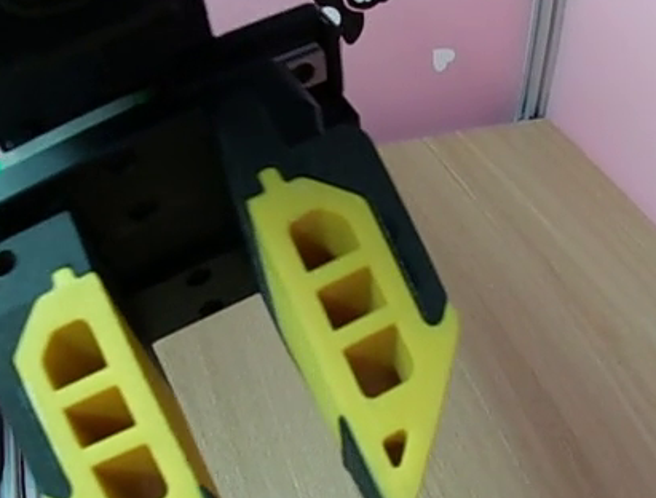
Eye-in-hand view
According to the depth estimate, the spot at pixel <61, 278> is 114 millimeters from the camera.
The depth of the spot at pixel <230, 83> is 133 millimeters.
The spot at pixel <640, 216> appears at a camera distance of 765 millimeters.
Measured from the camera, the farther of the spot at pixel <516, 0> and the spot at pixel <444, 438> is the spot at pixel <516, 0>.
